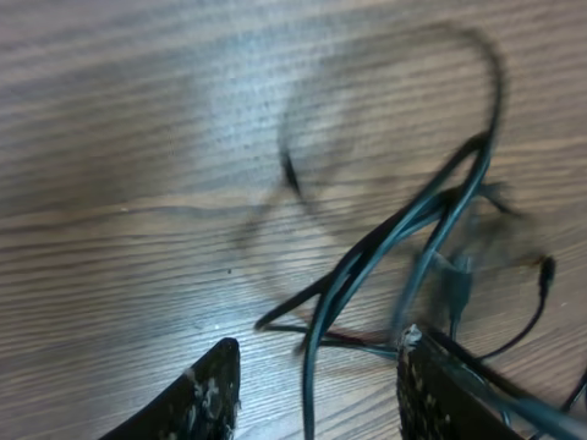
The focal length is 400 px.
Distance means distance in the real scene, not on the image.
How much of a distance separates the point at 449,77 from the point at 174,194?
0.184 m

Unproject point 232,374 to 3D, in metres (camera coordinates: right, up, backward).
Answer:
(-0.013, -0.034, -0.089)

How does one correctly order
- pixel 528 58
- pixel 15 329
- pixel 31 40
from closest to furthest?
pixel 31 40 < pixel 15 329 < pixel 528 58

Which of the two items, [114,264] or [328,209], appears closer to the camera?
[114,264]

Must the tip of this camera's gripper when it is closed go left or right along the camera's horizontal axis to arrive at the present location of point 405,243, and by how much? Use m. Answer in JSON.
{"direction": "right", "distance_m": 0.070}

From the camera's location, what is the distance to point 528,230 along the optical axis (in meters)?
0.292

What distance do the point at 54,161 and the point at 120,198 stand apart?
35mm

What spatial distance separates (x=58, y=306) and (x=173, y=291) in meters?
0.059

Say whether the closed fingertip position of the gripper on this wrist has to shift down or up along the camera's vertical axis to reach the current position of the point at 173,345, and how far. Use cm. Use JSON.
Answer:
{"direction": "down", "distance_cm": 4.1}

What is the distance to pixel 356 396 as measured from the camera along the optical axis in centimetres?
28.7

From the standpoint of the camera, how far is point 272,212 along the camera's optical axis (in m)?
0.240

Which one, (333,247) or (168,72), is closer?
(168,72)

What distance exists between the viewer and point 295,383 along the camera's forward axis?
0.891 feet

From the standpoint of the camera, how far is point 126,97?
20.8 cm

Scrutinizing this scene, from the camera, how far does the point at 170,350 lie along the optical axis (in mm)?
245

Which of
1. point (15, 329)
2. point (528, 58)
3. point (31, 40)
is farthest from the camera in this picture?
point (528, 58)

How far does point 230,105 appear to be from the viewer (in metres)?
0.220

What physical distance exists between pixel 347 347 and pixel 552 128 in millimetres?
218

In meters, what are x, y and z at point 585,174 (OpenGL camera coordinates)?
(0.229, 0.036, -0.293)

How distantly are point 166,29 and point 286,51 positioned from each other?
6.2cm

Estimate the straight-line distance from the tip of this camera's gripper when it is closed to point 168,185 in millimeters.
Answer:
157

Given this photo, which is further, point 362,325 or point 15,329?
point 362,325

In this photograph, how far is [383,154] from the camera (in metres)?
0.249

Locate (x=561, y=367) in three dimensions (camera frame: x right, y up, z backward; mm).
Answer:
(243, -134, -338)

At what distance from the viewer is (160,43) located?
0.675ft

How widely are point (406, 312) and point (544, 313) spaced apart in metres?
0.135

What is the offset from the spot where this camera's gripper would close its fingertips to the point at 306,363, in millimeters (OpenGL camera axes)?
(2, -64, -175)
